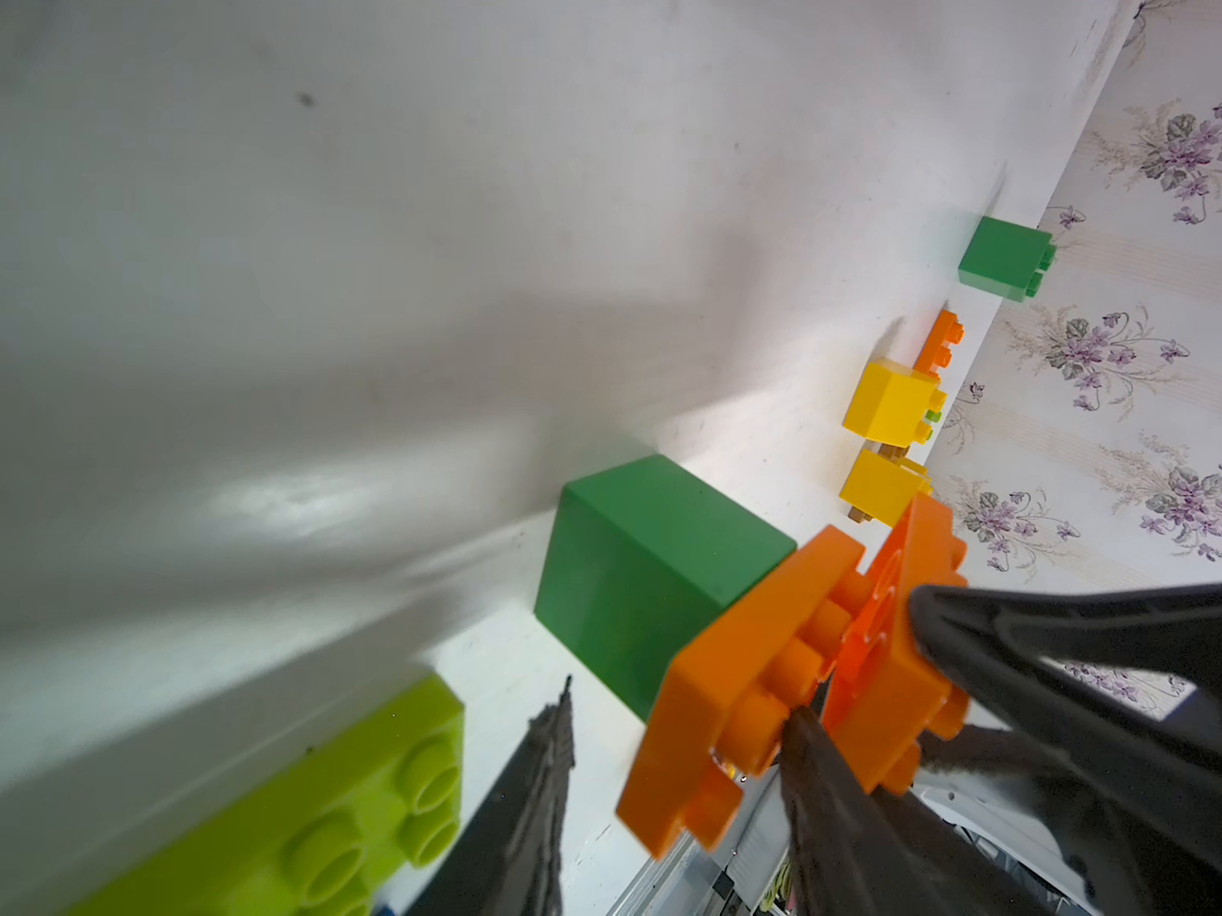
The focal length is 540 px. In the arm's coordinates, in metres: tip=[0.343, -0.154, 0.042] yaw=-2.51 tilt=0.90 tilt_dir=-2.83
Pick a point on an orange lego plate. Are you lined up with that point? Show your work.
Orange lego plate: pixel (716, 685)
Going straight down, the gripper lands at: (620, 679)
Offset right in the image ≈ 0.000 m
Offset up in the image ≈ 0.027 m
Image right, in the arm's axes = (cos(yaw), sin(yaw)) = (cos(-2.51), sin(-2.51)) = (-0.807, -0.590)
Image up, in the arm's axes = (-sin(yaw), cos(yaw)) = (0.590, -0.807)
Move = offset right × image right + offset up × image up = 0.000 × (-0.807, -0.590) + 0.027 × (0.590, -0.807) = (0.016, -0.022) m
New position = tip + move = (0.343, -0.154) + (0.016, -0.022) = (0.359, -0.176) m
Distance to move = √(0.016² + (-0.022)²) = 0.027 m
Lined up (within 0.02 m)? 0.027 ≥ 0.02, so no
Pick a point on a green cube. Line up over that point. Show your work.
Green cube: pixel (648, 569)
Going straight down, the gripper lands at: (620, 679)
Offset right in the image ≈ 0.010 m
Offset up in the image ≈ 0.020 m
Image right, in the arm's axes = (cos(yaw), sin(yaw)) = (cos(-2.51), sin(-2.51)) = (-0.807, -0.590)
Image up, in the arm's axes = (-sin(yaw), cos(yaw)) = (0.590, -0.807)
Move = offset right × image right + offset up × image up = 0.010 × (-0.807, -0.590) + 0.020 × (0.590, -0.807) = (0.004, -0.022) m
New position = tip + move = (0.343, -0.154) + (0.004, -0.022) = (0.347, -0.176) m
Distance to move = √(0.004² + (-0.022)²) = 0.022 m
Lined up before the move (within 0.02 m)? 0.022 ≥ 0.02, so no
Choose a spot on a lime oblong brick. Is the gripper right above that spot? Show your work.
Lime oblong brick: pixel (315, 821)
Going straight down, the gripper lands at: (620, 679)
Offset right in the image ≈ -0.045 m
Offset up in the image ≈ 0.011 m (as if seen from straight overhead; perspective puts the point's pixel below the landing spot)
Image right, in the arm's axes = (cos(yaw), sin(yaw)) = (cos(-2.51), sin(-2.51)) = (-0.807, -0.590)
Image up, in the arm's axes = (-sin(yaw), cos(yaw)) = (0.590, -0.807)
Move = offset right × image right + offset up × image up = -0.045 × (-0.807, -0.590) + 0.011 × (0.590, -0.807) = (0.043, 0.018) m
New position = tip + move = (0.343, -0.154) + (0.043, 0.018) = (0.386, -0.136) m
Distance to move = √(0.043² + 0.018²) = 0.047 m
Lined up (within 0.02 m)? 0.047 ≥ 0.02, so no
